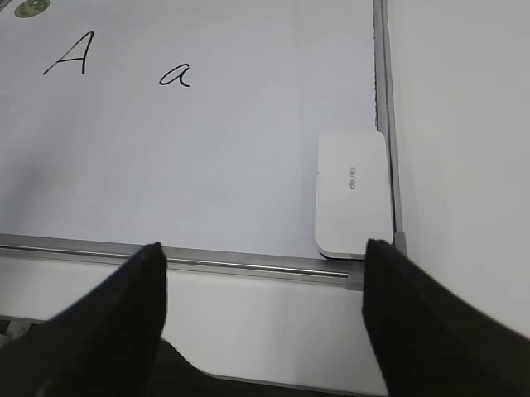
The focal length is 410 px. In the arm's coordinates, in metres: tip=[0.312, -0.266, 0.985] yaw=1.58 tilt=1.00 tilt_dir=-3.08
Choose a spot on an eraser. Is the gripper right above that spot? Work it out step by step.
Eraser: pixel (353, 194)
Spot straight below the gripper: (281, 377)
Offset right in the image: about 0.067 m
Offset up in the image: about 0.135 m
Image right, in the arm's axes = (cos(yaw), sin(yaw)) = (cos(1.58), sin(1.58)) = (-0.009, 1.000)
Image up, in the arm's axes = (-sin(yaw), cos(yaw)) = (-1.000, -0.009)
Move = offset right * image right + offset up * image up = 0.067 * (-0.009, 1.000) + 0.135 * (-1.000, -0.009) = (-0.136, 0.066) m
Goal = tip + move = (0.312, -0.266) + (-0.136, 0.066) = (0.176, -0.200) m
Distance to move = sqrt((-0.136)^2 + 0.066^2) = 0.151 m
Lined up (within 0.02 m)? 0.151 >= 0.02, so no
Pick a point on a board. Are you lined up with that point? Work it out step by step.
Board: pixel (207, 165)
Spot straight below the gripper: (281, 377)
Offset right in the image: about -0.070 m
Offset up in the image: about 0.206 m
Image right, in the arm's axes = (cos(yaw), sin(yaw)) = (cos(1.58), sin(1.58)) = (-0.009, 1.000)
Image up, in the arm's axes = (-sin(yaw), cos(yaw)) = (-1.000, -0.009)
Move = offset right * image right + offset up * image up = -0.070 * (-0.009, 1.000) + 0.206 * (-1.000, -0.009) = (-0.205, -0.072) m
Goal = tip + move = (0.312, -0.266) + (-0.205, -0.072) = (0.107, -0.338) m
Distance to move = sqrt((-0.205)^2 + (-0.072)^2) = 0.217 m
Lined up (within 0.02 m)? 0.217 >= 0.02, so no
